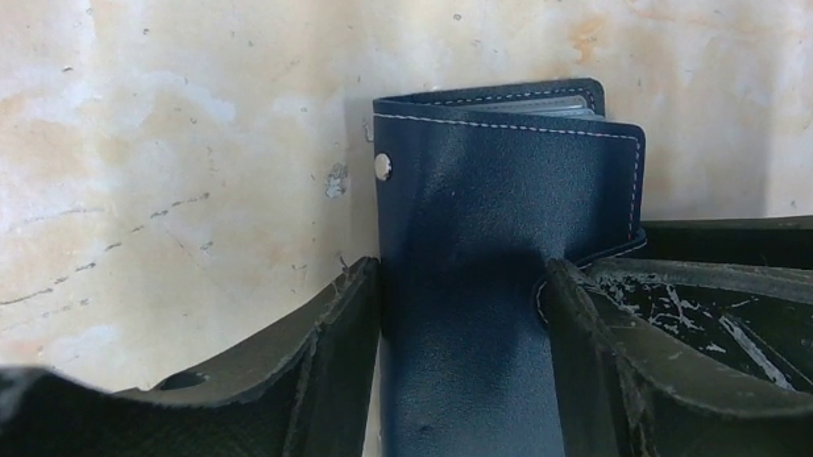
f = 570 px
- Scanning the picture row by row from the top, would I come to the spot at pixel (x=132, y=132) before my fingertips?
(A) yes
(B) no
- (A)
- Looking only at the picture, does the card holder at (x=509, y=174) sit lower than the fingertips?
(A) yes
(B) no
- (B)
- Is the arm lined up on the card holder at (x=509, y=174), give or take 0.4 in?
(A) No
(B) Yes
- (A)
